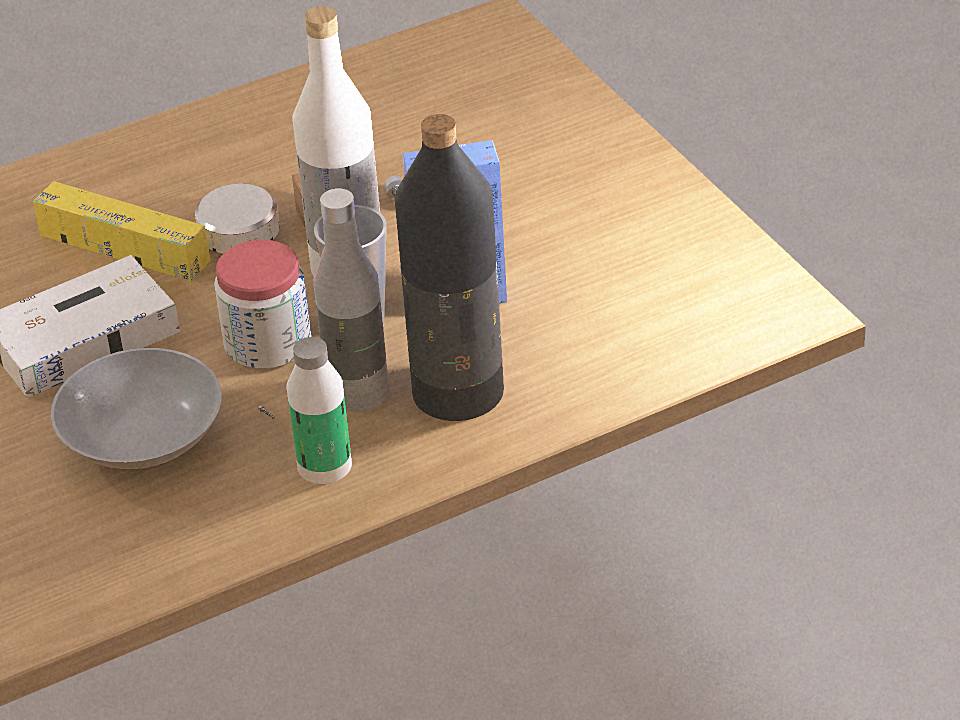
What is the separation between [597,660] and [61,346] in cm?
106.7

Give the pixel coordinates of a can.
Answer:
[237, 216]

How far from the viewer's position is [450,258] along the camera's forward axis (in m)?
2.145

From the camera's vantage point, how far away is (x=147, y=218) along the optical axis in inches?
96.80

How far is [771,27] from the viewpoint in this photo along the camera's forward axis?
13.926 feet

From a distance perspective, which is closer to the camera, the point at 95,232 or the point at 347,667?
the point at 95,232

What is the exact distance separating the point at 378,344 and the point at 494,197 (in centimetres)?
18.9

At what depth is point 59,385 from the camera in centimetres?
234.0

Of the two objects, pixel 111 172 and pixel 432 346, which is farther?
pixel 111 172

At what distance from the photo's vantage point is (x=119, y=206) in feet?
8.125

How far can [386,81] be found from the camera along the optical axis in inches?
106.60

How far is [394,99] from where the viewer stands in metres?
2.680

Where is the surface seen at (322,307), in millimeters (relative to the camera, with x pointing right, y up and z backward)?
(-145, 48, -2218)

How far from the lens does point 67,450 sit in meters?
2.269

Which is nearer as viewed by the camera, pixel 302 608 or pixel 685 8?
pixel 302 608

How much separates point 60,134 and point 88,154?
1.511m

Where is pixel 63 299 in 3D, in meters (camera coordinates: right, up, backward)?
(-0.411, 0.060, -2.381)

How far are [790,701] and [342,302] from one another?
1.126 m

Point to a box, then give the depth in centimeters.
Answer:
(122, 230), 245.3 centimeters
